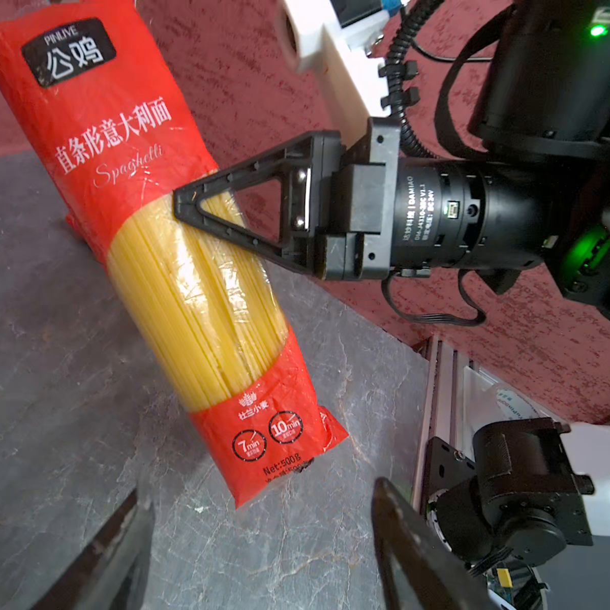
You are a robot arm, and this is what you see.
(1) If you numbered the black cylindrical motor near (438,211) and the red spaghetti pack near (169,253) from left to right, which would get number 1: the red spaghetti pack near (169,253) or the black cylindrical motor near (438,211)?
Solution: The red spaghetti pack
(2) If the black cylindrical motor near (438,211) slid steadily leftward across the picture while the red spaghetti pack near (169,253) stayed put, would their side-to-side gap shrink at first?
Solution: Yes
